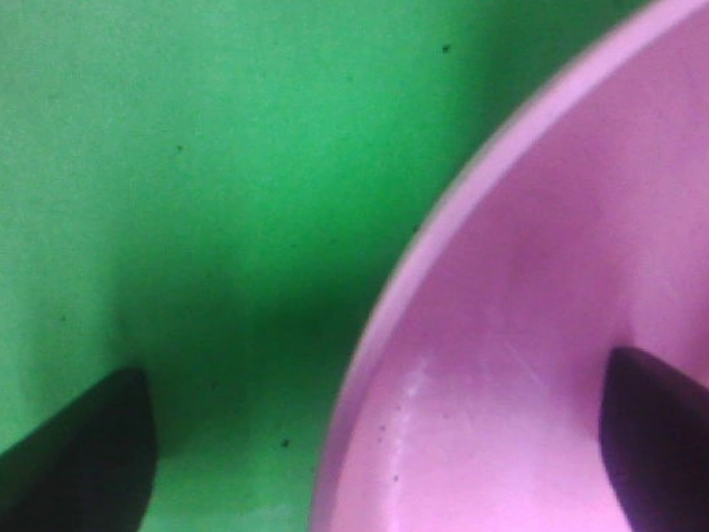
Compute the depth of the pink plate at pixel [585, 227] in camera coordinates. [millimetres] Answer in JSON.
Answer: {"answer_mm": 107}
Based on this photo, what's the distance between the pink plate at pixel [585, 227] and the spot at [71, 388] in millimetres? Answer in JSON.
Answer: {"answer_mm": 90}
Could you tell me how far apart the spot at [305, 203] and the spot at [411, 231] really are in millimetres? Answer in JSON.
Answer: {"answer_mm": 18}
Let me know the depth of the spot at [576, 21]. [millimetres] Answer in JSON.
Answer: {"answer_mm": 102}
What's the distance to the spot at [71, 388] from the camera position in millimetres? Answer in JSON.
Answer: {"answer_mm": 120}
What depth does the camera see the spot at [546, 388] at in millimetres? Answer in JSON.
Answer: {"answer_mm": 116}
